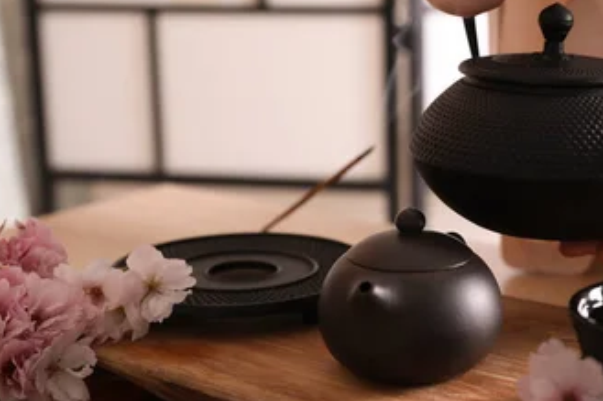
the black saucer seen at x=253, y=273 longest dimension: 0.131 m
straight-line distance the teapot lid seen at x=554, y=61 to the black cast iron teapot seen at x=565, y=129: 0.056 m
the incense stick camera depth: 1.086 m
